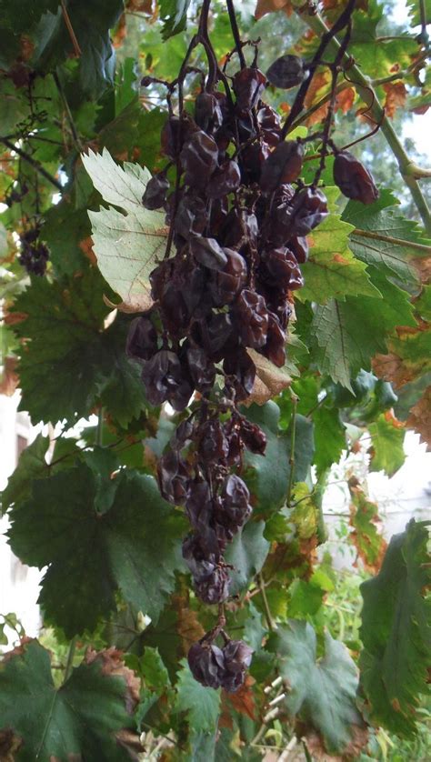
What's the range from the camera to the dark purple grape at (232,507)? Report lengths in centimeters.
30.4
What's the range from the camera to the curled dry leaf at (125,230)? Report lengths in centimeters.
32.4
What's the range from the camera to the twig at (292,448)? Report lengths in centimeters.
45.0
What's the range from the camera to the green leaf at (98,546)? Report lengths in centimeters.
42.5
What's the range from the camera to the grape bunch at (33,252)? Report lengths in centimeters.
53.2
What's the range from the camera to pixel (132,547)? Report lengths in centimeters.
42.4
